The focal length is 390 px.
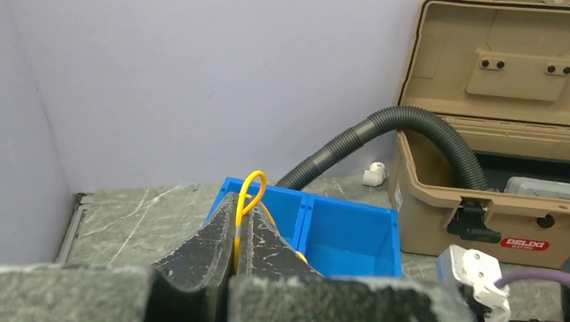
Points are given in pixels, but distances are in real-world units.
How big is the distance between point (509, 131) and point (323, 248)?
44.1cm

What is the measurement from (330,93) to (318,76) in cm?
4.9

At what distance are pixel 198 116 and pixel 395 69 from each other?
0.41m

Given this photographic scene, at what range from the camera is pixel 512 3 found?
26.85 inches

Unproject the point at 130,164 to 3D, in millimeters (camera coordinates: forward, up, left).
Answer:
(803, -7, 331)

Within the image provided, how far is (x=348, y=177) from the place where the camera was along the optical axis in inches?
35.92

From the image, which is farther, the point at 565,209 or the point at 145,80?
the point at 145,80

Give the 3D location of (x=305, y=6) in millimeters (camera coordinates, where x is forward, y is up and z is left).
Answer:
(682, 274, -35)

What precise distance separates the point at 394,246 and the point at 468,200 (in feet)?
0.47

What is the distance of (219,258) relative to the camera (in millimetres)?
84

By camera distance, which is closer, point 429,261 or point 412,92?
point 429,261

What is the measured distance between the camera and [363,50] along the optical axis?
2.456ft

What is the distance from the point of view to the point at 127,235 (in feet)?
2.36

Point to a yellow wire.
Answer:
(249, 190)

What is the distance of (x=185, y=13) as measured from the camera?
651 millimetres

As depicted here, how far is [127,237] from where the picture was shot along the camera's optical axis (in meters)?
0.72

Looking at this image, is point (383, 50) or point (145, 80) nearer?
point (145, 80)

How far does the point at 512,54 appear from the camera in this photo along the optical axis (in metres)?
0.75
